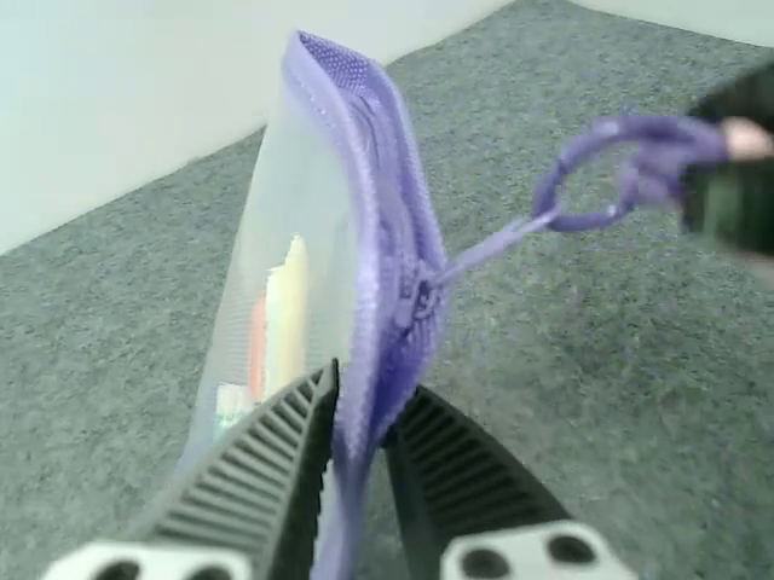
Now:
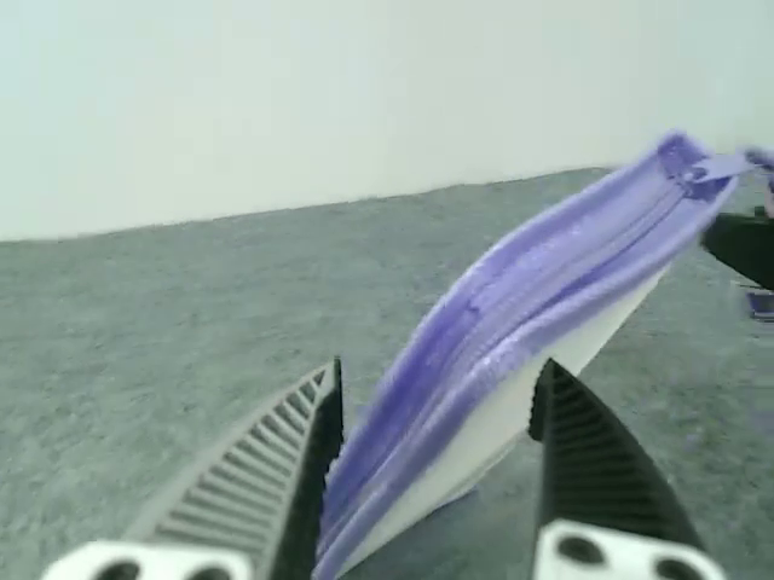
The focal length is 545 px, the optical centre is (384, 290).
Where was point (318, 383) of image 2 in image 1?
on the gripper
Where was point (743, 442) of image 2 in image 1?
[619, 286]
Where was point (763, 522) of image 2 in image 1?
[656, 359]
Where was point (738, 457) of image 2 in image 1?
[618, 303]
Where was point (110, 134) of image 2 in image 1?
out of view
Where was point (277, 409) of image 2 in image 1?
on the gripper
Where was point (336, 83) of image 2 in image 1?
[92, 46]
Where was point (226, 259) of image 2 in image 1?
[44, 288]
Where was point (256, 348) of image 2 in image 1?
[105, 378]
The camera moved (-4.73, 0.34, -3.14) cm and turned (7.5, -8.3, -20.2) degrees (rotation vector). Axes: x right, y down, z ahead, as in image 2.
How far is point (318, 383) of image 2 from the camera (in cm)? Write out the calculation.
Match in image 1: it moves with the camera, so can't triangulate
Depth by eye ≈ 12.5 cm
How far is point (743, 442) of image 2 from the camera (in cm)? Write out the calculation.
Match in image 1: (619, 286)
Lens distortion: small
Corrected for the turn = (619, 286) rotated by (-7.5, 8.3, 20.2) degrees = (696, 463)
Shift in x = 696 - 743 = -47 px
Pixels from centre = 696 - 384 = 312 px
Depth = (focal length * move right - pixels from centre * move ahead) / shift = (545 * (-4.73) - 312 * (-3.14)) / (-47) = (-2577.85 - (-979.68)) / (-47) = -1598.17 / (-47) = 34.0 cm
